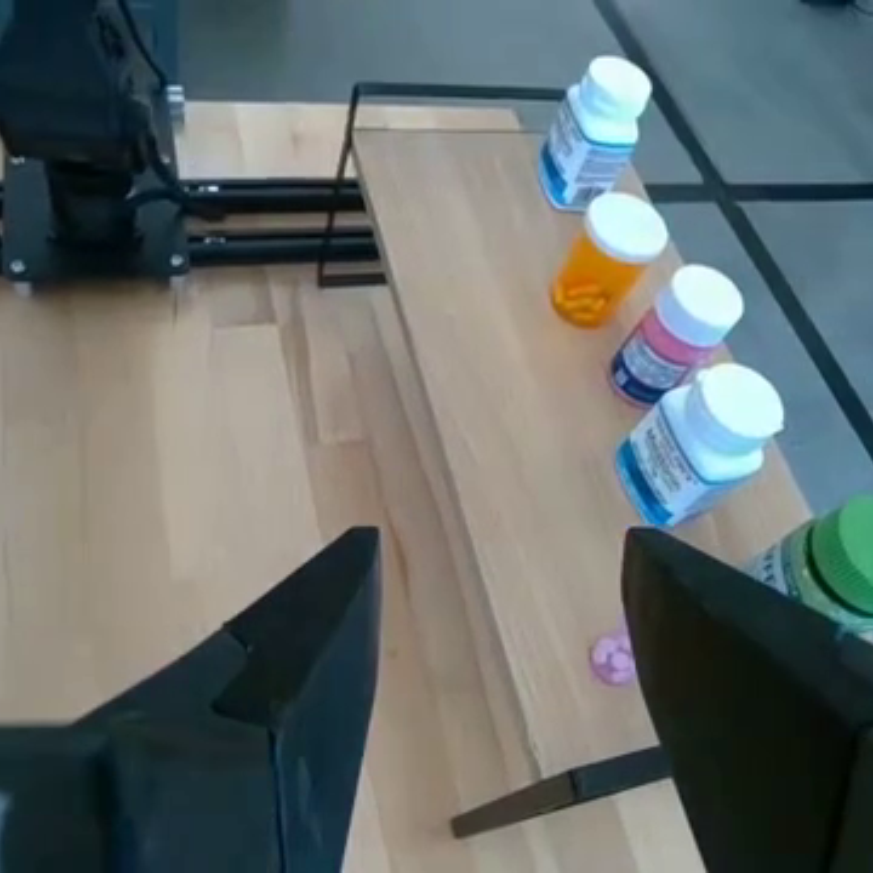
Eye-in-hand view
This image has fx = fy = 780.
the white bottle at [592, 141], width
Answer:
5.1 centimetres
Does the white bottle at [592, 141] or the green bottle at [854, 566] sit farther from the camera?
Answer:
The white bottle
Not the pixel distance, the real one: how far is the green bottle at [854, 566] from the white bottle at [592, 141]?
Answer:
29.6 centimetres
